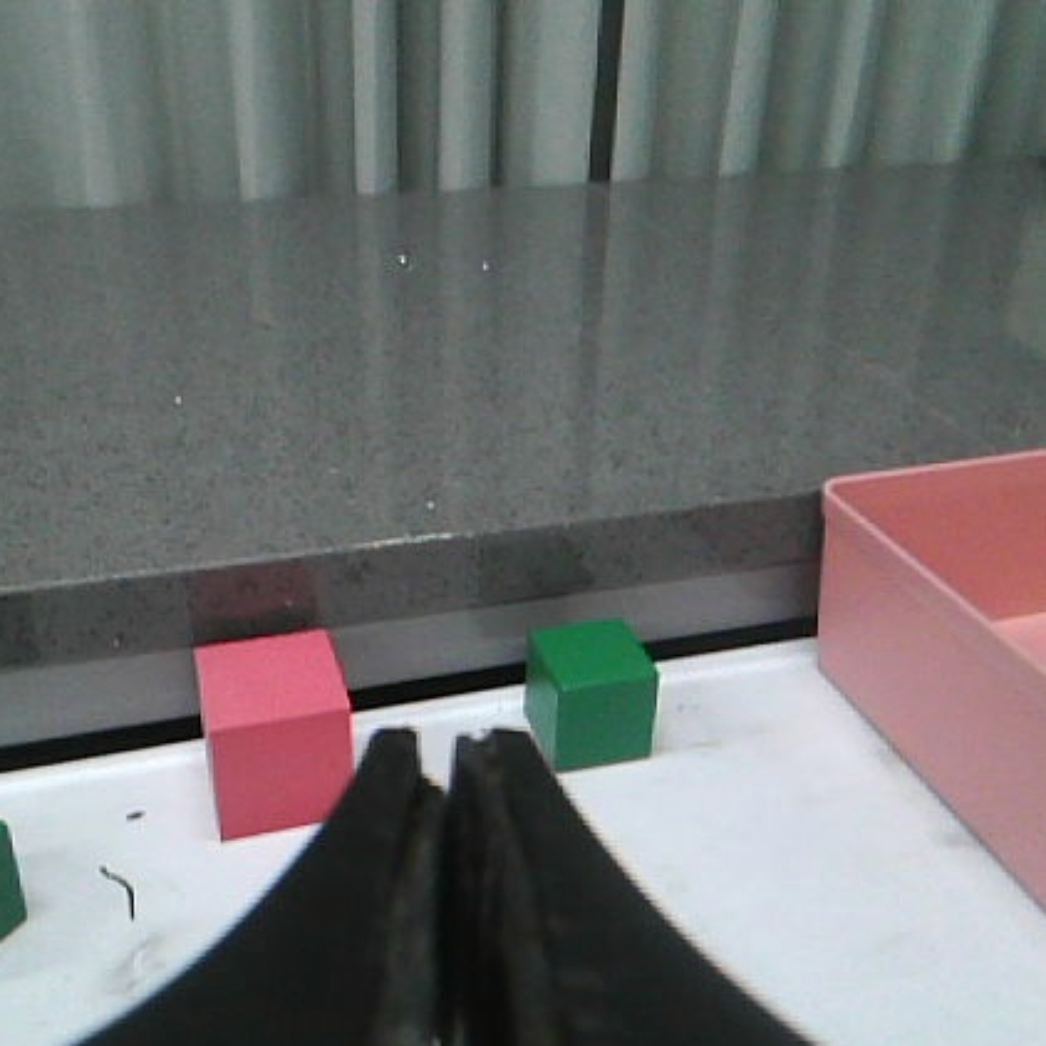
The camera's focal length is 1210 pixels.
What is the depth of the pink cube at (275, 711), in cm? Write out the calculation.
Real span: about 8.2 cm
Opposite edges: (264, 637), (292, 823)
Span in the image = sqrt((292 - 264)^2 + (823 - 637)^2) = 188 px
Depth = focal length * real span / span in the image = 1210 * 8.2 / 188 = 52.8 cm
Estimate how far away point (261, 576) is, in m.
0.55
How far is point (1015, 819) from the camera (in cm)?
49.2
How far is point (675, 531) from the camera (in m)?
0.60
